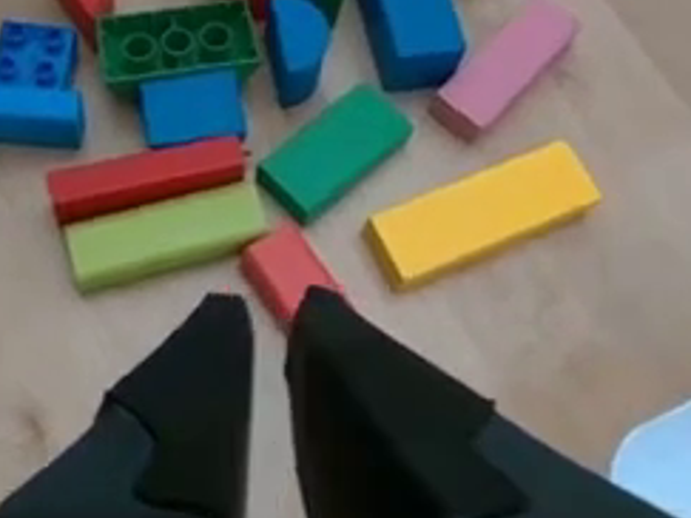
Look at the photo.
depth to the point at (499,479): 67 millimetres
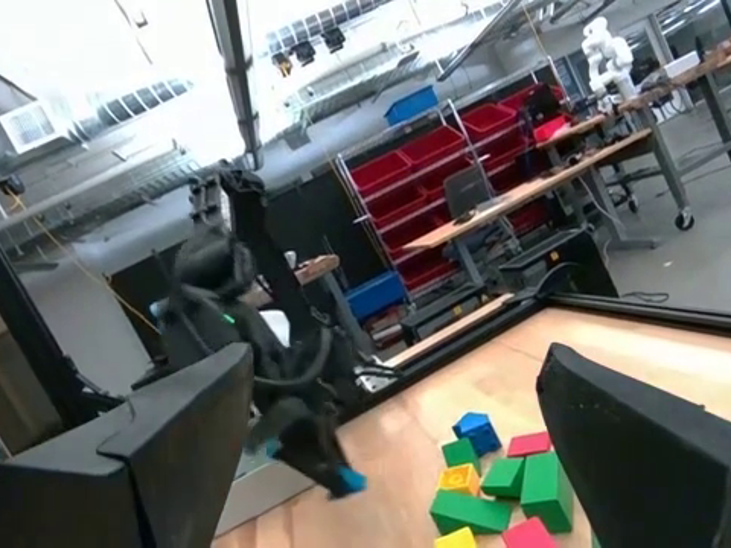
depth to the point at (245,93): 3582 millimetres
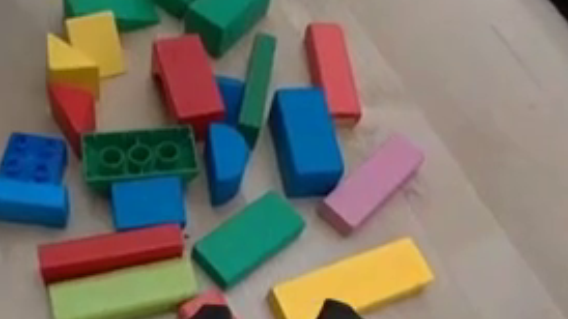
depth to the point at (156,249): 345 millimetres
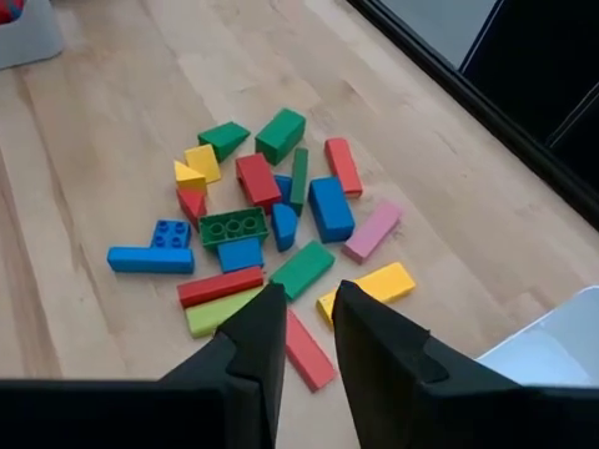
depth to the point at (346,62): 572 millimetres
